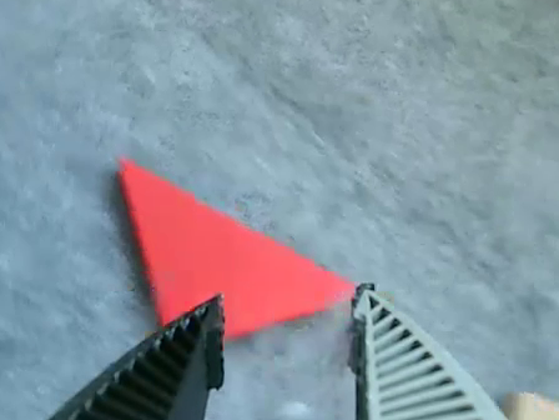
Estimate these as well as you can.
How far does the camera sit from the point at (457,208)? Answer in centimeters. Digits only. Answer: 22.5
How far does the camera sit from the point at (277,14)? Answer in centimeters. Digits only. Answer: 24.2
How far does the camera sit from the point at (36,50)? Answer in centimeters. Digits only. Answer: 20.9
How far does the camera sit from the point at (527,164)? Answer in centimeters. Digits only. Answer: 24.2
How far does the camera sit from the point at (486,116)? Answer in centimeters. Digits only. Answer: 24.7
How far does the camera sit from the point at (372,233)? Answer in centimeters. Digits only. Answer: 21.3
